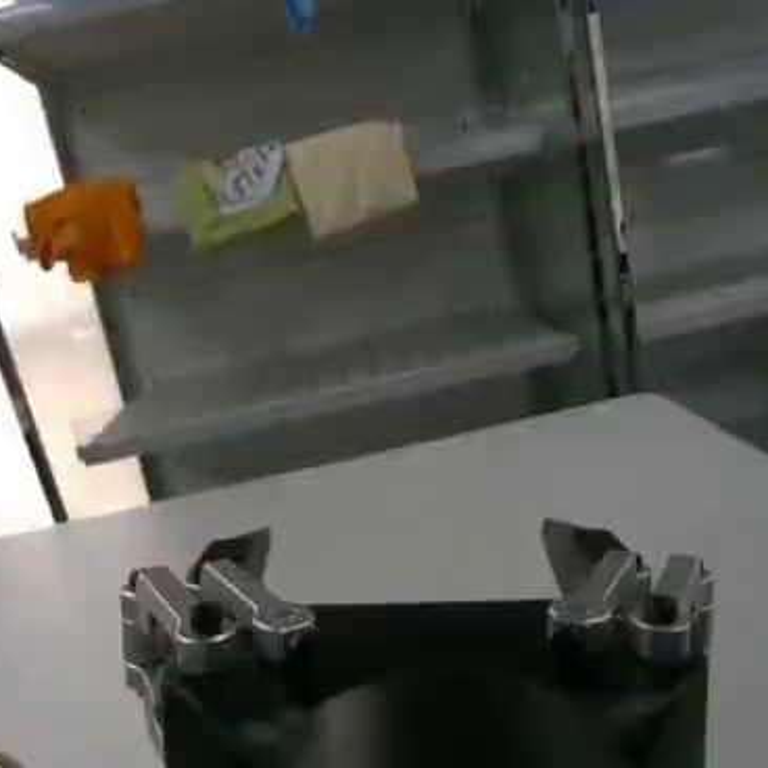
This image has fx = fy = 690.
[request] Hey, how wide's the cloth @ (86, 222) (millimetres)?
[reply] 187 mm.
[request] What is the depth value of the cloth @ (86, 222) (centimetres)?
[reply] 111.4 cm.
